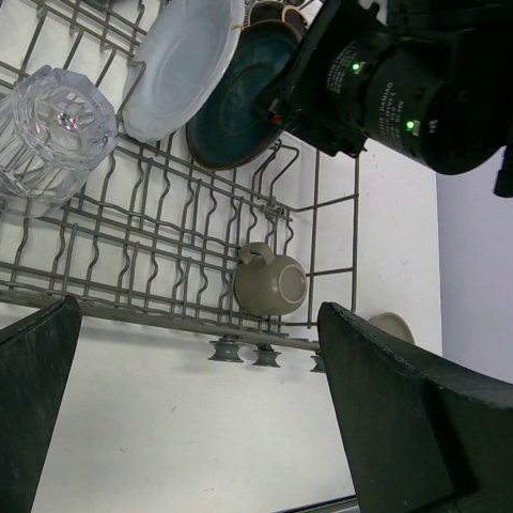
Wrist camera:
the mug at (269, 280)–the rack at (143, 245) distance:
0.13m.
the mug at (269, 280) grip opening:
0.07m.
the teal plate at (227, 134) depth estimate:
0.38m.
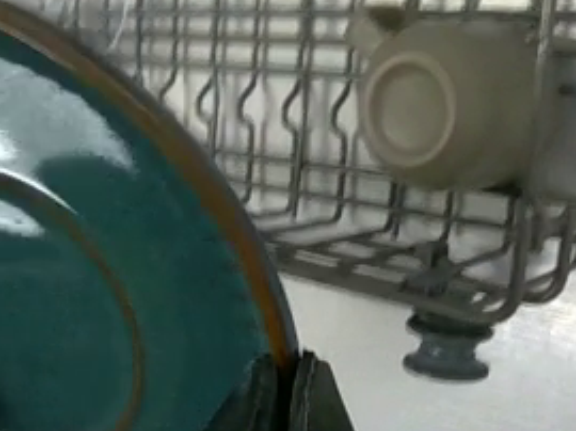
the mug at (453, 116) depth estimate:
0.29m.
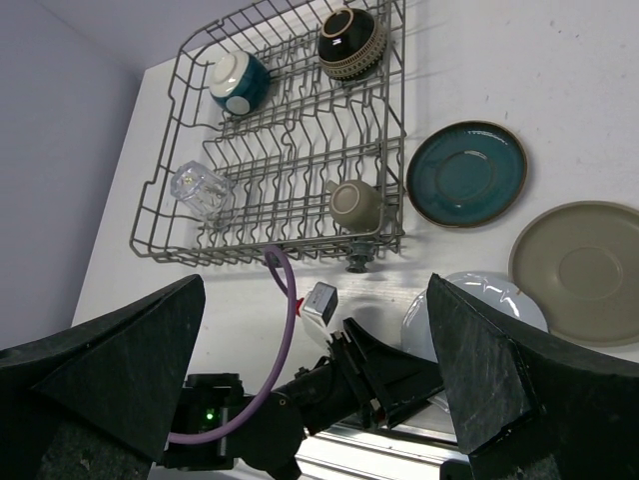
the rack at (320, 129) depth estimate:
0.60m.
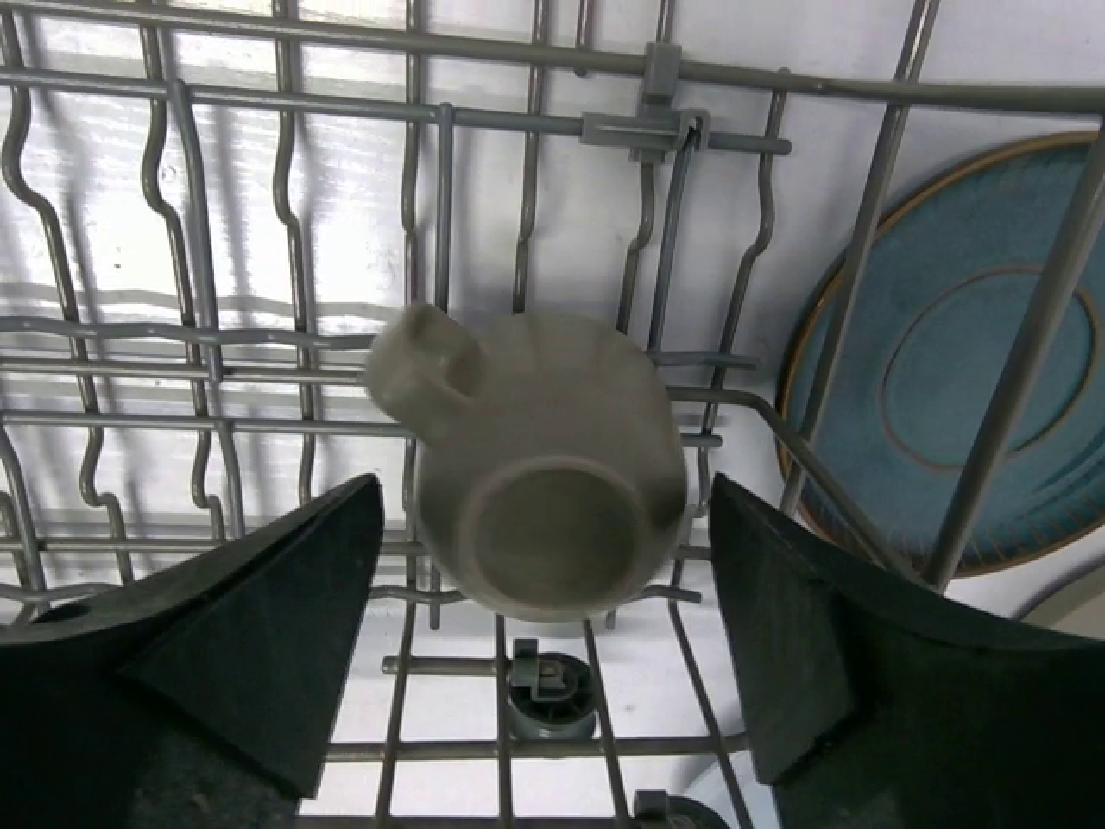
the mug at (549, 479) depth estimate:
0.13m.
